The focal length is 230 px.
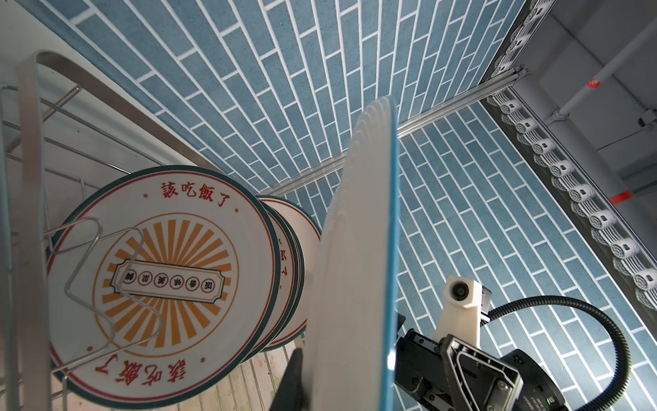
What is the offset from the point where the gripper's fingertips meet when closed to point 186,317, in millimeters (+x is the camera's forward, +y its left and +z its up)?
(97, 110, -21)

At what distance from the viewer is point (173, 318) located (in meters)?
0.189

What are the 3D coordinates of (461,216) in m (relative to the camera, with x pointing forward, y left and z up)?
(0.712, -0.440, 0.021)

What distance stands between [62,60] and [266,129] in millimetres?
463

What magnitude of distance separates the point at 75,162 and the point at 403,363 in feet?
1.399

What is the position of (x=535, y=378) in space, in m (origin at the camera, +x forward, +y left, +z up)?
(0.247, -0.234, -0.154)

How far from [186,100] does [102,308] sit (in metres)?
0.411

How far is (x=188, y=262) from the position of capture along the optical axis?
0.669ft

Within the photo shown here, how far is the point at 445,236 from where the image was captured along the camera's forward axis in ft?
2.326

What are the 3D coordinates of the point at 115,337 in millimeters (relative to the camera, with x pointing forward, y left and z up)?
(178, 158, -81)

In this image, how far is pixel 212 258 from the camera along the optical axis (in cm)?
20.8

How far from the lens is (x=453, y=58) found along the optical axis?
2.033 feet

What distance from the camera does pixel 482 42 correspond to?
1.992 feet

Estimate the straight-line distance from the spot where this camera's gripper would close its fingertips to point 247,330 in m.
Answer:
0.113

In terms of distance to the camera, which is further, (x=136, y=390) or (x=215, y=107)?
(x=215, y=107)

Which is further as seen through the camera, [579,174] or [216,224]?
[579,174]

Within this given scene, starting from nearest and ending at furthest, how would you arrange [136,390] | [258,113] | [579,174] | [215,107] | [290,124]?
1. [136,390]
2. [215,107]
3. [258,113]
4. [290,124]
5. [579,174]

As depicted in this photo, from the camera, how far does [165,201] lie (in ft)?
0.707

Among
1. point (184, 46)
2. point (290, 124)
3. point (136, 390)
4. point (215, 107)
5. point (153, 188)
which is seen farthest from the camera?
point (290, 124)

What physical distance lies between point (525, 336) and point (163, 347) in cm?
82.0

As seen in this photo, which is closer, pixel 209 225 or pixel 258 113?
pixel 209 225

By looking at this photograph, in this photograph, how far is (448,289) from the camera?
28.8 cm

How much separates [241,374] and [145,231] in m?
0.244

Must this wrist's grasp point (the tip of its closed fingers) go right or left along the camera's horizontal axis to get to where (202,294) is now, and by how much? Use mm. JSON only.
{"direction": "left", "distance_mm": 100}

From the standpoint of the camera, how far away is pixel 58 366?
6.25 inches

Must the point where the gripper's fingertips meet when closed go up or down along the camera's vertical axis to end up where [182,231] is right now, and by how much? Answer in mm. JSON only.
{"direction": "up", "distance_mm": 45}

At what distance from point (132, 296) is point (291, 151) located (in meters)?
0.592
